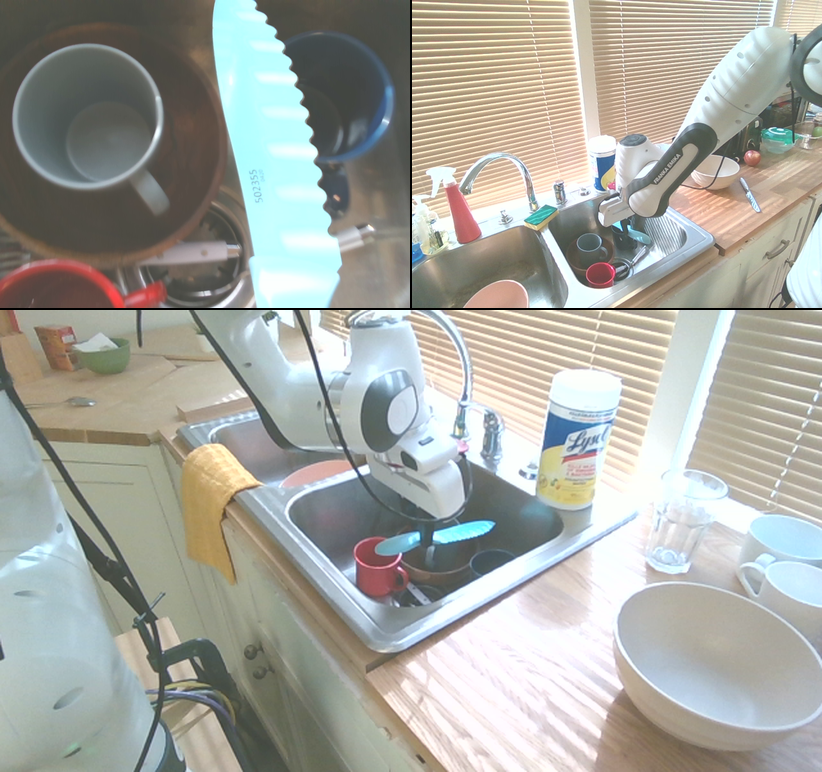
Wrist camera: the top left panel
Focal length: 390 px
How far does the camera sit from the brown bowl located at 191,154?
1: 32.6 cm 2: 47.6 cm
Answer: 1
Find the real distance, not the image one, between the dark blue mug located at 339,97 and the grey mug located at 89,119.
1: 32.4 cm 2: 21.1 cm
Answer: 2
How far do you reckon the spot at pixel 62,209 is from the brown bowl located at 191,154?
1: 6.3 cm 2: 3.5 cm 3: 11.3 cm 4: 2.0 cm
Answer: 3
Can you tell how far the dark blue mug located at 339,97 is from the camera?
1: 51.9 cm 2: 128.8 cm 3: 33.0 cm 4: 81.8 cm
Answer: 3
